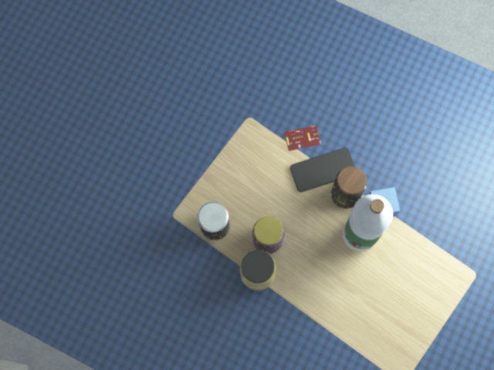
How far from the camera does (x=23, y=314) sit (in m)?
2.030

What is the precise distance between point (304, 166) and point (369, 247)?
26.9 cm

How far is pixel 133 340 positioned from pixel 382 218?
0.678 meters

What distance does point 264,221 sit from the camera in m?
1.970

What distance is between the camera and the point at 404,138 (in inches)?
84.06

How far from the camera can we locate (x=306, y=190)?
209.5 centimetres

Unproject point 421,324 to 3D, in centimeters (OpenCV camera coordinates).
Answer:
(42.4, 33.9, 201.1)

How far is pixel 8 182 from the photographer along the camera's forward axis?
211.8cm

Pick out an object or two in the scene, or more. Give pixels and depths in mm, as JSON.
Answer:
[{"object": "card", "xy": [302, 138], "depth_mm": 2137}]

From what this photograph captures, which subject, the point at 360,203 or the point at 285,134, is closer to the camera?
the point at 360,203

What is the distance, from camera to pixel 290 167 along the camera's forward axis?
6.920ft

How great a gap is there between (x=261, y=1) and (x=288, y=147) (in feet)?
1.382

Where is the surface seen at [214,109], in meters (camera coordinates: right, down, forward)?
(-0.085, -0.198, 2.162)

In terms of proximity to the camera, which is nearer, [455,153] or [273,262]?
[273,262]

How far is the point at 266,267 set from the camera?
193.6cm

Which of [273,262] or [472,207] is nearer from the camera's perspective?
[273,262]

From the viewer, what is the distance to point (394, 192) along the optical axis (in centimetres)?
203.4

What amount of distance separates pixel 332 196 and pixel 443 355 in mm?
468
